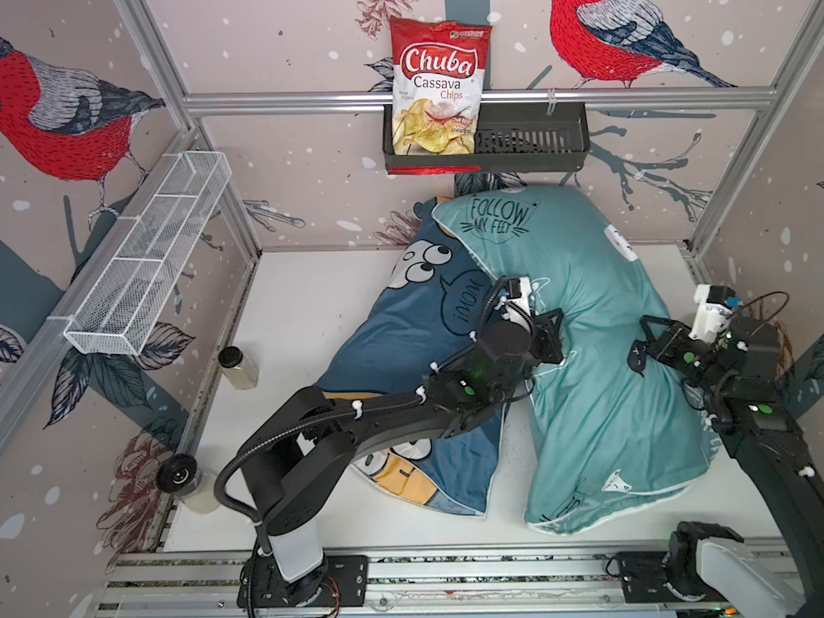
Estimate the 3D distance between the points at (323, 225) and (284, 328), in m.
0.304
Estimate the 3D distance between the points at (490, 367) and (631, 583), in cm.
45.5
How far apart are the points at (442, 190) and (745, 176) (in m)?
0.702
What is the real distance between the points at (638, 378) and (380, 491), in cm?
49.1
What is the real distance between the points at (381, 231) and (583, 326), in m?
0.676
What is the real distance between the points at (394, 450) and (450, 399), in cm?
31.6
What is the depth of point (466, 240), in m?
0.849
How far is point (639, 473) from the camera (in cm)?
71.6
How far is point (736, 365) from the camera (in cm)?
61.1
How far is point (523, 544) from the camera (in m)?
0.800
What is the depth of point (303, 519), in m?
0.486
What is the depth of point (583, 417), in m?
0.707
